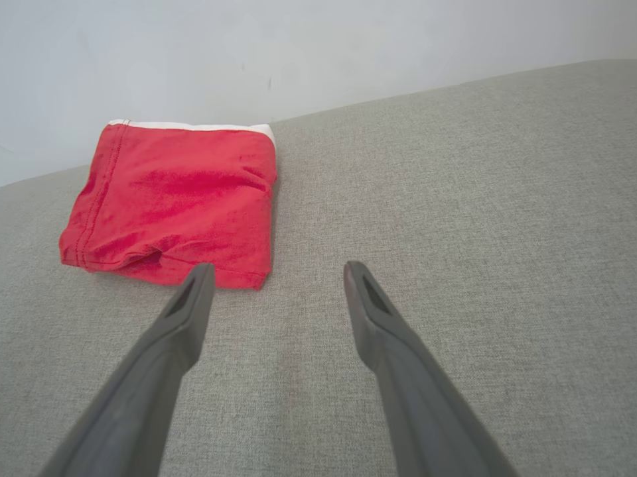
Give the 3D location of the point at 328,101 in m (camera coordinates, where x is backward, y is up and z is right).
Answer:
(-0.554, 0.227, 0.015)

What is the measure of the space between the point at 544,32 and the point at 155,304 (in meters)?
0.608

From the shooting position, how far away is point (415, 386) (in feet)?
0.218

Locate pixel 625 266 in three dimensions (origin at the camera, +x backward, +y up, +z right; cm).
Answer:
(-18.3, -1.5, 16.7)

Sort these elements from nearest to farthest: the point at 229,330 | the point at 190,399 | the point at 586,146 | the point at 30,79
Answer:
the point at 190,399
the point at 229,330
the point at 586,146
the point at 30,79

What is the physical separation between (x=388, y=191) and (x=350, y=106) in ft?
0.640

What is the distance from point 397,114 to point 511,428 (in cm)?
30.1

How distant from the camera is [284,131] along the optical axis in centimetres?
38.3

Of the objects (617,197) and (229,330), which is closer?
(229,330)

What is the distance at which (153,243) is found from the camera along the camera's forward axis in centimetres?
20.2

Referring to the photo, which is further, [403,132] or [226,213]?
[403,132]

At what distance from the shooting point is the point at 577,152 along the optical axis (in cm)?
25.5

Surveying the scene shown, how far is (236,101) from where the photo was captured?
55.5 centimetres

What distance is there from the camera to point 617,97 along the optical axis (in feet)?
1.002

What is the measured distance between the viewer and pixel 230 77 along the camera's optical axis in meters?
0.531

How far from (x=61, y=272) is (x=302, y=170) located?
23.6cm

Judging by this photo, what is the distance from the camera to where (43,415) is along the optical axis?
7.17 inches

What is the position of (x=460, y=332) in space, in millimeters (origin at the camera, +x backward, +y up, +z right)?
(-173, -50, 75)

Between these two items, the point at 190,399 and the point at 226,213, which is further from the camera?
the point at 226,213

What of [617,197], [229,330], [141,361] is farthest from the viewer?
[617,197]

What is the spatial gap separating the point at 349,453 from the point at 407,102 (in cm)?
35.3

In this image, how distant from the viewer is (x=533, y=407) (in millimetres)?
146

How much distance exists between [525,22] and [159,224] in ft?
1.807
